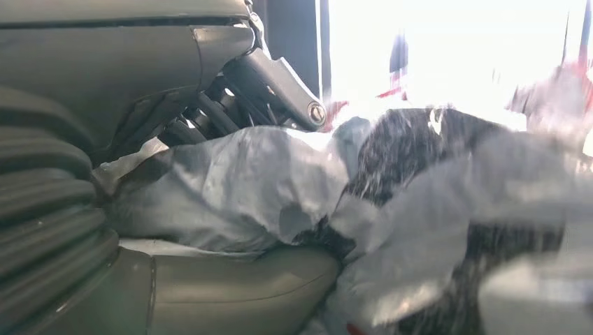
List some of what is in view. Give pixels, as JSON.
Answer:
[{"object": "bag", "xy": [280, 188]}]

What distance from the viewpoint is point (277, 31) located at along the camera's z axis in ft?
1.024
